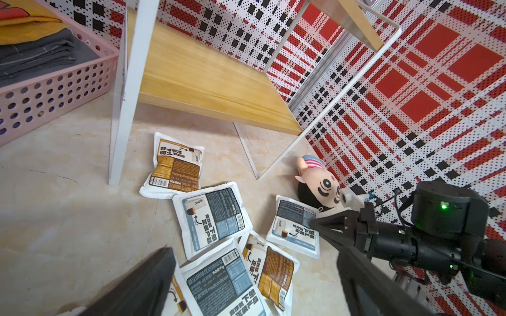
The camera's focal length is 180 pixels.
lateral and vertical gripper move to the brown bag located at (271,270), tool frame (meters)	right by 0.025, down by 0.205
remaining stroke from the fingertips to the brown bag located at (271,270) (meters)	0.121
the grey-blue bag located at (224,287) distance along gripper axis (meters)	0.085
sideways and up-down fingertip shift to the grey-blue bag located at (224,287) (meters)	left by 0.045, down by 0.184
